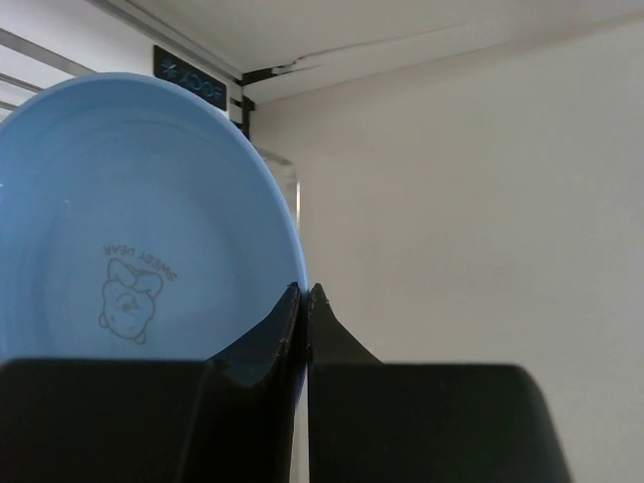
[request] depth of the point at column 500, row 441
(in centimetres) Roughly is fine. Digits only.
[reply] 3
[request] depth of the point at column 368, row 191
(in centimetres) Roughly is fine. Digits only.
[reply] 50
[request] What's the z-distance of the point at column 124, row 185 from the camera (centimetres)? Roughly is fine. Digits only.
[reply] 19
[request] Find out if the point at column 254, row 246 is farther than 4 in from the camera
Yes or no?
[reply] Yes.
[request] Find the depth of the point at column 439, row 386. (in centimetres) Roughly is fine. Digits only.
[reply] 3
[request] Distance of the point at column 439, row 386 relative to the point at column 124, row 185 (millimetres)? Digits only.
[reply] 196
